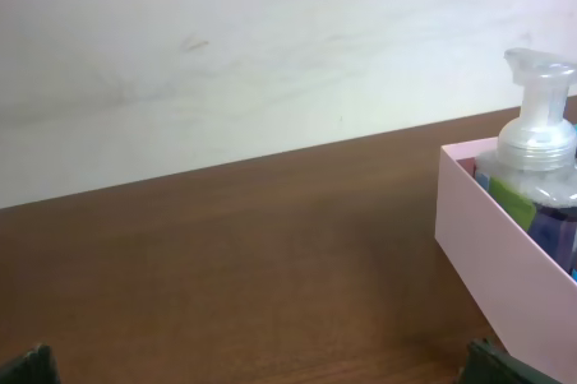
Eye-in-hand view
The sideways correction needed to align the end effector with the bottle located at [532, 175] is 0.171 meters to the right.
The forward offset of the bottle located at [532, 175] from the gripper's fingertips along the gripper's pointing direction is 0.175 meters.
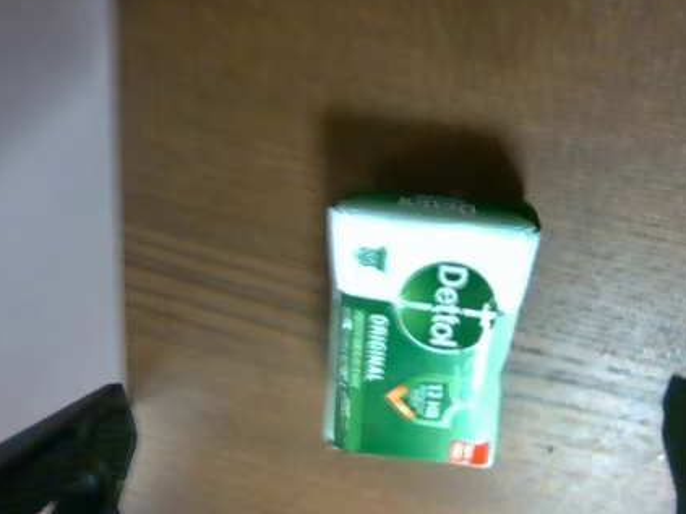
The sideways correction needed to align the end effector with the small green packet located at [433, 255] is 0.014 meters to the right.
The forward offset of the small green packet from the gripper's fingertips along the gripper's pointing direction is 0.053 meters.
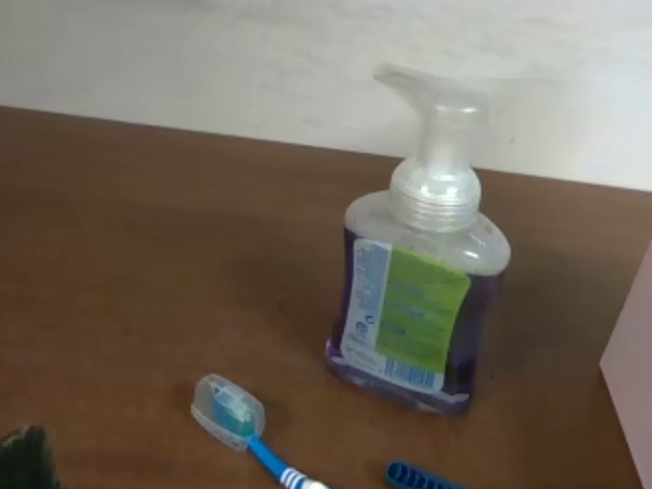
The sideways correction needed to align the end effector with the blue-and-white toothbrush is 0.071 meters to the left.
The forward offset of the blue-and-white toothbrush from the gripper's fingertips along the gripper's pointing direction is 0.169 meters.
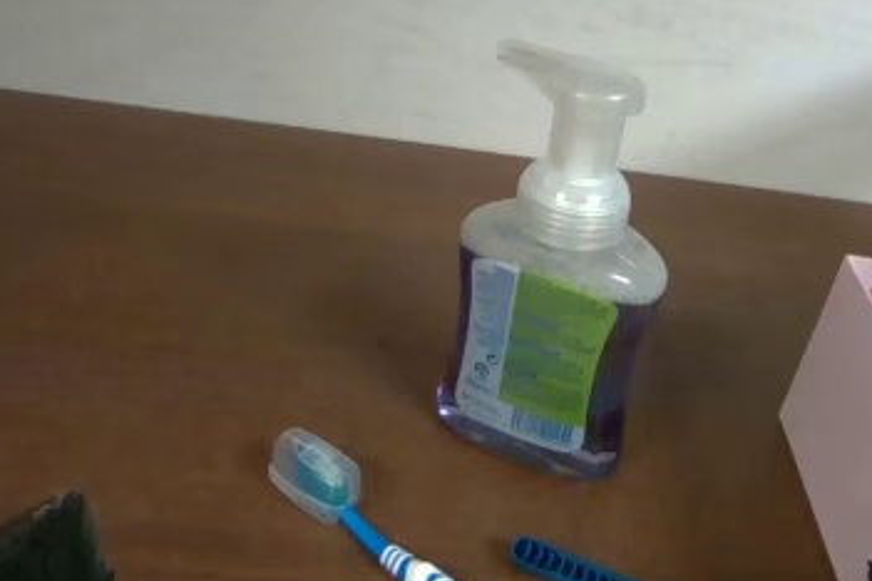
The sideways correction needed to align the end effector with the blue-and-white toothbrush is 0.070 meters to the left.
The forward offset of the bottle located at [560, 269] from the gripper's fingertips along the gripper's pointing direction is 0.188 meters.
